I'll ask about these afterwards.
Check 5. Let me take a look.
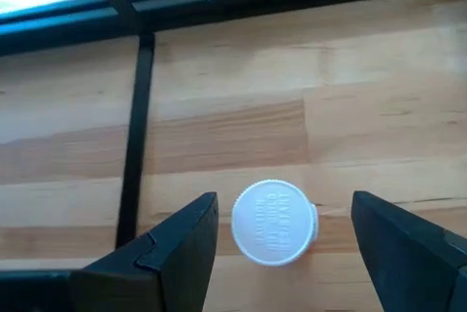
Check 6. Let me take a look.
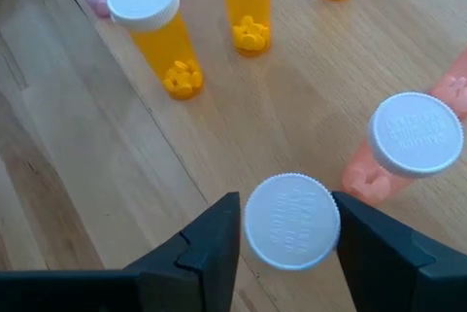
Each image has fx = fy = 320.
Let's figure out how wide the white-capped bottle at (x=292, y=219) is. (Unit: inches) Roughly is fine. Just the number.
1
